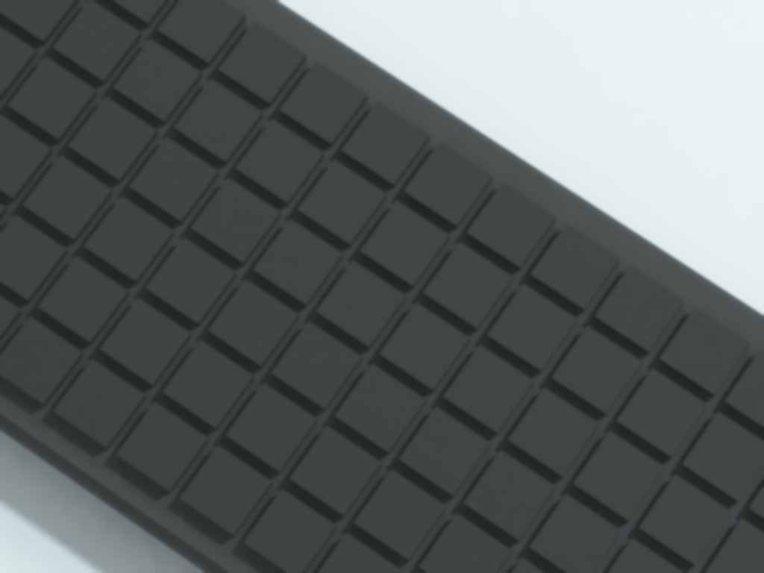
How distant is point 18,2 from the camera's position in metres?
0.704

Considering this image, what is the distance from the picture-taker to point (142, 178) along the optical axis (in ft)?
2.264

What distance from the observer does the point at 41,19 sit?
70.3 centimetres

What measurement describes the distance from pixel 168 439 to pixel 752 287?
152 millimetres

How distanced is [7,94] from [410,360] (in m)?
0.124

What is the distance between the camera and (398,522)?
2.180 feet

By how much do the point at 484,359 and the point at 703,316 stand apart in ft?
0.181

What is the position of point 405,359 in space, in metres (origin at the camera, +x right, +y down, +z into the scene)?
(0.006, 0.018, 0.676)

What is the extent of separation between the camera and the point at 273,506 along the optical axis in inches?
26.21

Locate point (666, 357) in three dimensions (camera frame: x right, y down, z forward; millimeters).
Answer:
(70, 17, 676)

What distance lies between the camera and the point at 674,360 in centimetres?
67.6

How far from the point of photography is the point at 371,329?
2.226 ft

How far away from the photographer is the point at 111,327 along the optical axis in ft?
2.238

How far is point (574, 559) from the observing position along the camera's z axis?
662mm

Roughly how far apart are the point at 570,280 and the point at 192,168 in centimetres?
9.8

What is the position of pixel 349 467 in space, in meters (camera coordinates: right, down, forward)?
(-0.008, 0.044, 0.668)

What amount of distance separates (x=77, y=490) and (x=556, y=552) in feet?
0.394

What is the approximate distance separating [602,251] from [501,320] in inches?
1.21
